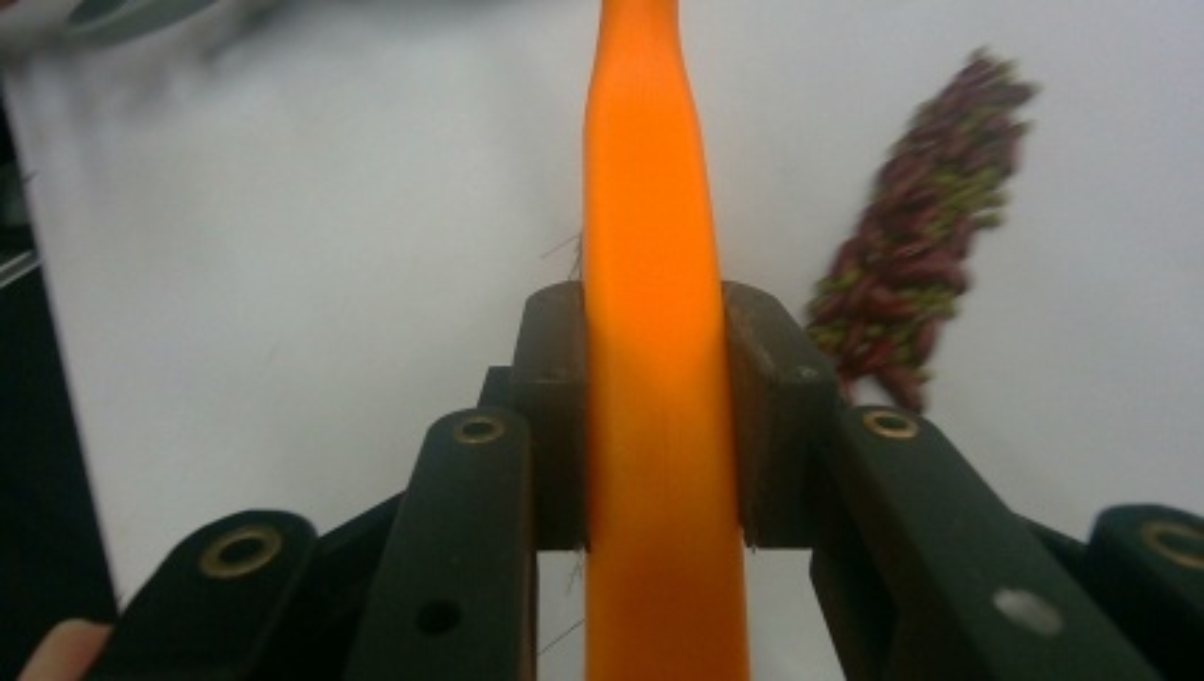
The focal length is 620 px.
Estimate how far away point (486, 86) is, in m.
0.24
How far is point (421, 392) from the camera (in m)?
0.20
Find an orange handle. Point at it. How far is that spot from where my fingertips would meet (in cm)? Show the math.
Where the fingertips would meet: pixel (649, 376), depth ≈ 11.2 cm
Orange handle: pixel (665, 631), depth ≈ 7.6 cm
Ahead = object depth - fingertip depth = 7.6 - 11.2 = -3.6 cm
Right of the fingertips ≈ -0.1 cm
Down from the fingertips ≈ 3.0 cm
Distance = sqrt(ahead^2 + right^2 + down^2) = sqrt((-3.6)^2 + (-0.1)^2 + 3.0^2) = 4.7 cm
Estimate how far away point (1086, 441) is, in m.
0.16
